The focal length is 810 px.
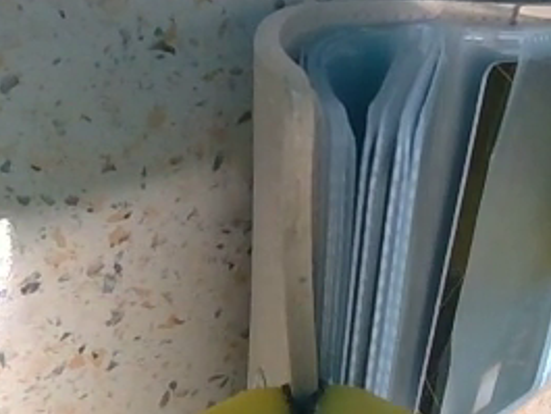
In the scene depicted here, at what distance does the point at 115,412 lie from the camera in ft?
0.452

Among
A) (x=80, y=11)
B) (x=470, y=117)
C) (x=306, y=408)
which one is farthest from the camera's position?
(x=470, y=117)

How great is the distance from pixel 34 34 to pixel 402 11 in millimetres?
65

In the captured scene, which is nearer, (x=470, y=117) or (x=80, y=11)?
(x=80, y=11)

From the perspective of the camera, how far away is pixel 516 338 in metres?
0.188

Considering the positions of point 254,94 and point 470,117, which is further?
point 470,117

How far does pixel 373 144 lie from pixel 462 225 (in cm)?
3.3

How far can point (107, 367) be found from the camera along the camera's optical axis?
5.25 inches

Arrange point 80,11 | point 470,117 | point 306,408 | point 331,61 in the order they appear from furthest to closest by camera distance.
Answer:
1. point 470,117
2. point 331,61
3. point 80,11
4. point 306,408

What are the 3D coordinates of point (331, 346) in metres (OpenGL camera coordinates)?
(0.010, -0.023, -0.140)

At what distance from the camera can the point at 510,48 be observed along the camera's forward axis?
154mm

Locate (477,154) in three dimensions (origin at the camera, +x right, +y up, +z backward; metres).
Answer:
(0.039, 0.010, -0.157)

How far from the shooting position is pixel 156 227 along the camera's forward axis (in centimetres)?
12.9

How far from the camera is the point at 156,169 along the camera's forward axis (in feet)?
0.409

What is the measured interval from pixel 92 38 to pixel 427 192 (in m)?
0.069

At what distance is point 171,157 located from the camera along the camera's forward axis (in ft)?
0.411

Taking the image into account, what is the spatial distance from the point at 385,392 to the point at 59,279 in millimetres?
69

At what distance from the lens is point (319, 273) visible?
0.120 m

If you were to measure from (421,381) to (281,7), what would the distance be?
8.3cm

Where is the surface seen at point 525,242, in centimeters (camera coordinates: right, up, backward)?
(5.5, -0.8, -17.7)

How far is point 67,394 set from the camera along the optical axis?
0.428 ft

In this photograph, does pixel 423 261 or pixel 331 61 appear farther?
pixel 423 261

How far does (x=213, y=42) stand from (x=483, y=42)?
0.183ft
